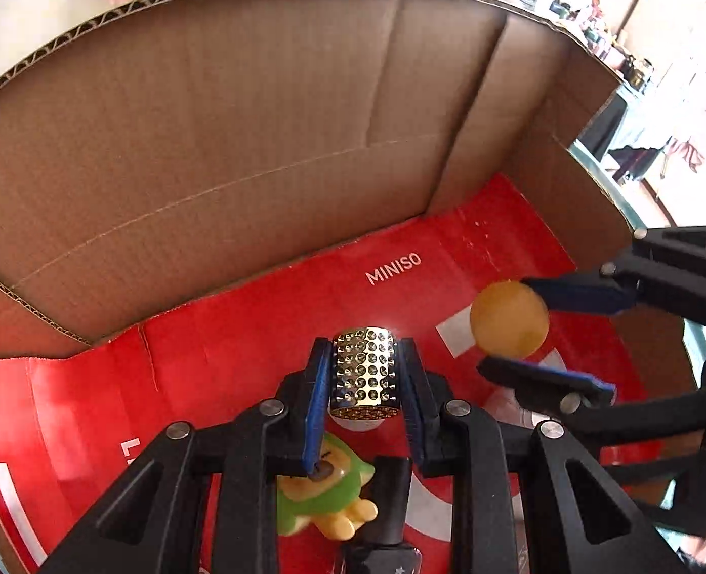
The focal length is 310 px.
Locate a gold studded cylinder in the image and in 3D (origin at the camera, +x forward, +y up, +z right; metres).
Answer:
[364,373], at (0.103, -0.029, 0.004)

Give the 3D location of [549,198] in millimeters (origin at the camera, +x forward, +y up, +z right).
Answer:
(161, 54, 123)

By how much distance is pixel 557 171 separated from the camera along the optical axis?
0.148 meters

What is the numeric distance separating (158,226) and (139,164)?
29 millimetres

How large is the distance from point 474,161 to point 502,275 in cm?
7.5

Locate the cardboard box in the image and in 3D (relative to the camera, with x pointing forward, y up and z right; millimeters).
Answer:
(244, 113), at (75, 49, -31)

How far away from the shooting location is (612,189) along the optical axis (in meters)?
0.269

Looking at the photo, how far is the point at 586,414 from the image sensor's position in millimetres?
73

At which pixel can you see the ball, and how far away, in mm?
[509, 319], 118 mm

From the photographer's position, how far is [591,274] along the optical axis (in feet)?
0.353

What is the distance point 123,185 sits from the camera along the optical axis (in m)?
0.071

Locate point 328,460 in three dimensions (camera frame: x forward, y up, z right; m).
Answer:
(0.099, -0.062, -0.009)

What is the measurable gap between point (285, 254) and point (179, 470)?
0.116m

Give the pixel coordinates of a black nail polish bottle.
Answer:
[380,553]

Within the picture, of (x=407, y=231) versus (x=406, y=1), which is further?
(x=407, y=231)

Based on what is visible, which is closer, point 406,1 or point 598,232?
point 406,1

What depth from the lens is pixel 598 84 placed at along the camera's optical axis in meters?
0.095

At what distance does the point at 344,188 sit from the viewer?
0.131 metres

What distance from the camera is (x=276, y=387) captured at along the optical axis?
5.31 inches

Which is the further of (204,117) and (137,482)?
(204,117)

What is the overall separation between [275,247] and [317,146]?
0.057 metres
